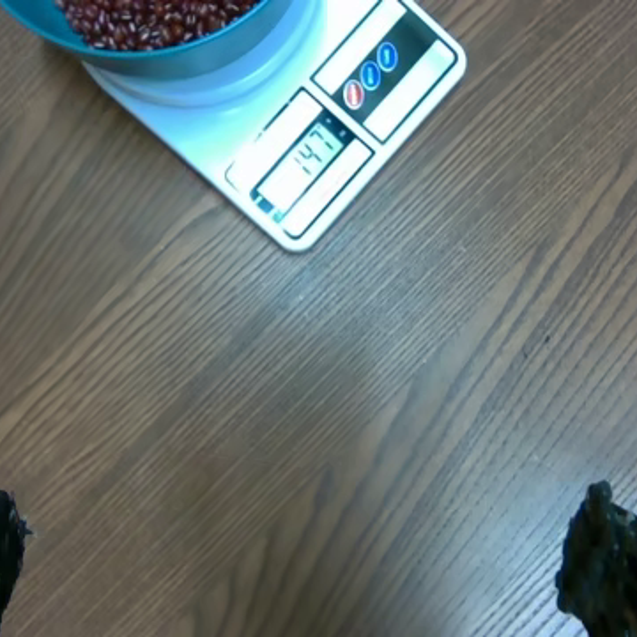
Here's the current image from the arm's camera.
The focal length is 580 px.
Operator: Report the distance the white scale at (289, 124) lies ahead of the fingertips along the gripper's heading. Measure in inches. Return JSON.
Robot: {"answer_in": 10}
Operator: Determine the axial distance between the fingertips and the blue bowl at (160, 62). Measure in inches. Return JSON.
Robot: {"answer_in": 9}
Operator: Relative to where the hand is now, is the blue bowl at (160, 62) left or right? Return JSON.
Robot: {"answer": "left"}
